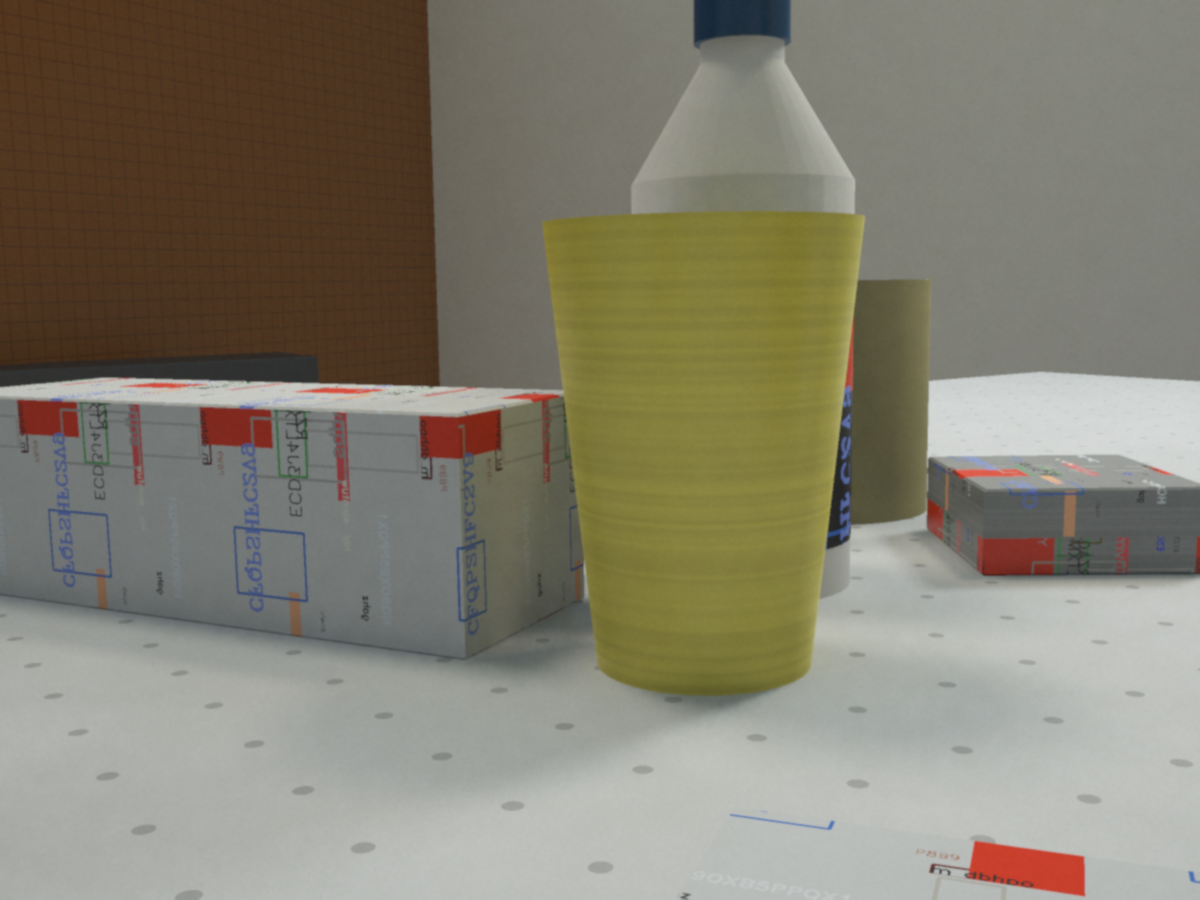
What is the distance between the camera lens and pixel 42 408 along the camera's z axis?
14.79 inches

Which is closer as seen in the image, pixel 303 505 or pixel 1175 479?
pixel 303 505

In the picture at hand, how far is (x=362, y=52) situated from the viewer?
4332 millimetres

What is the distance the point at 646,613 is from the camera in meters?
0.289

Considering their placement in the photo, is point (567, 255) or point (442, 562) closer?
point (567, 255)

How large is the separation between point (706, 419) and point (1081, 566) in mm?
189

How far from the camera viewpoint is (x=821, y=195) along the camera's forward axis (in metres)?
0.359

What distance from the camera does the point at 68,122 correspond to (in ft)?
10.974

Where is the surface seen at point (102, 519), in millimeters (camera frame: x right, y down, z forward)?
(-150, 21, 371)

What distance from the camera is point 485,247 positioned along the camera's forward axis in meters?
4.627

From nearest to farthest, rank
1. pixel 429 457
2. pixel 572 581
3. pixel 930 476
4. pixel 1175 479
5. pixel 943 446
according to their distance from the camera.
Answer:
pixel 429 457 → pixel 572 581 → pixel 1175 479 → pixel 930 476 → pixel 943 446

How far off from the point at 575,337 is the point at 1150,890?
163 millimetres

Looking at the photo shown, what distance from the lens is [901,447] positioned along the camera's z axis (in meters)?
0.492

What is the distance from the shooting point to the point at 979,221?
145.82 inches

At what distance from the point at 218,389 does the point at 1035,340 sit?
357.7 centimetres

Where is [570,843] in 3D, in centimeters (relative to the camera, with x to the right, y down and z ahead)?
(-0.5, 6.9, 21.5)

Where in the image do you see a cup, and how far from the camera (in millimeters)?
[704,434], 275 millimeters

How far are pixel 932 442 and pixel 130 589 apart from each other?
0.498 m
